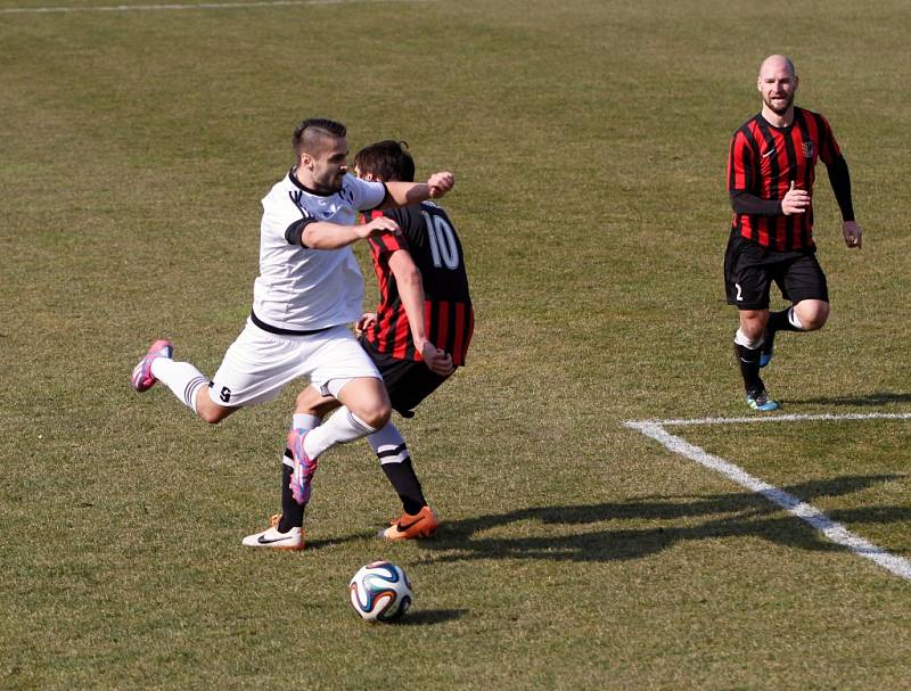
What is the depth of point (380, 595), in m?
13.375
